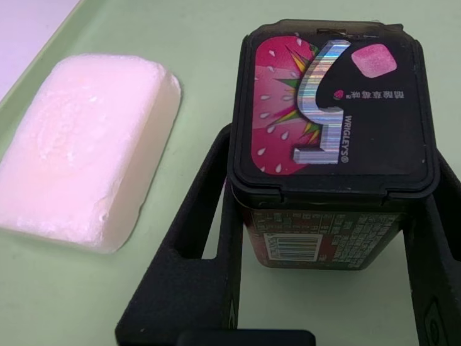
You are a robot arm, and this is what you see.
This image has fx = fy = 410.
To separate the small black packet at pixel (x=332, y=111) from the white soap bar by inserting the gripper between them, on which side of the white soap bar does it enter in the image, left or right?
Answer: Right
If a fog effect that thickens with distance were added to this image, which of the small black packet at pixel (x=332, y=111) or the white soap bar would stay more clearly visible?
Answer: The small black packet
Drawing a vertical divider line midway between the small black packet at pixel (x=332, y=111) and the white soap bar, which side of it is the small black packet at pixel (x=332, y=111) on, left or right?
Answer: Right
